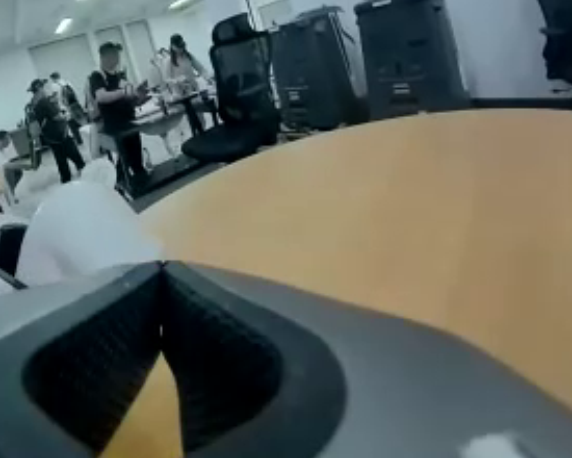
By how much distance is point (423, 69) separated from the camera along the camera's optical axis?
1.690 m

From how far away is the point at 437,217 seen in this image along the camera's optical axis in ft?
1.298

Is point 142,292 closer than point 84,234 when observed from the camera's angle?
Yes

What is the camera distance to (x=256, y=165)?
61.5 cm

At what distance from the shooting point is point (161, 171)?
219.6cm

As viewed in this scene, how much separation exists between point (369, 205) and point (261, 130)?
1.362 metres

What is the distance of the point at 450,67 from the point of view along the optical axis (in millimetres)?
1679

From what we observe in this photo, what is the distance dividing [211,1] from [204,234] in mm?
2426

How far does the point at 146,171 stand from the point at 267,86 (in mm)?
1141

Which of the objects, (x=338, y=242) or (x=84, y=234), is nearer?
(x=84, y=234)

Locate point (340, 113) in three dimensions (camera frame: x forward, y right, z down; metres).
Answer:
(2.194, 0.409, -0.776)

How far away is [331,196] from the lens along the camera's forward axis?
0.483 m

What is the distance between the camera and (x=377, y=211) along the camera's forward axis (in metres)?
0.432

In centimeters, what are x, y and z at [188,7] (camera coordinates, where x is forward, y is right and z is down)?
(324.4, -111.4, -282.1)

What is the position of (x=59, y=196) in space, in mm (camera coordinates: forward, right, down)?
(150, -126, -11)

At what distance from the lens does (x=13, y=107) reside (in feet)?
8.746

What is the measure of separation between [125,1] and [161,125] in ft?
7.376

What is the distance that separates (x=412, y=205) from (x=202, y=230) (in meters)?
0.285

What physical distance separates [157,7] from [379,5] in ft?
9.663

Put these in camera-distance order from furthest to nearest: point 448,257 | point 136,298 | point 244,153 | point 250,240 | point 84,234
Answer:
point 244,153, point 250,240, point 448,257, point 84,234, point 136,298

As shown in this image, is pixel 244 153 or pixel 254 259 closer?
pixel 254 259

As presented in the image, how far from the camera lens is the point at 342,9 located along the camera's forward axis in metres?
2.062

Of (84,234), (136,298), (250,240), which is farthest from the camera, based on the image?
(250,240)
